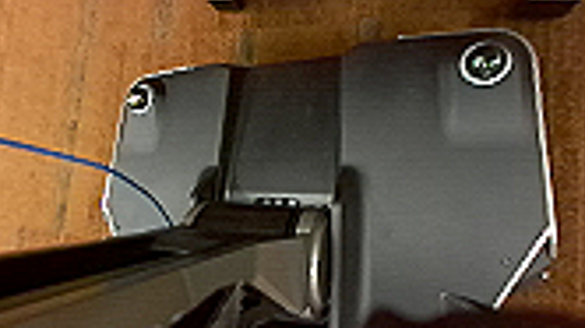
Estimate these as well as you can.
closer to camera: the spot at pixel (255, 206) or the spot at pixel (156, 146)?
The spot at pixel (255, 206)
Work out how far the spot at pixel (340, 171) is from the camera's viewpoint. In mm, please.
414 mm
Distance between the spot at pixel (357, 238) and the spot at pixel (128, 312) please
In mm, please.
283 mm
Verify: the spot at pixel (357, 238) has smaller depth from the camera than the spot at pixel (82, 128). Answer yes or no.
Yes
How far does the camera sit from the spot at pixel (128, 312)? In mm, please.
152 mm
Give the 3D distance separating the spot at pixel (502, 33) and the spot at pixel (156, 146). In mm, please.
526 mm
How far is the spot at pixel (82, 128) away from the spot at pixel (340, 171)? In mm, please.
934 mm
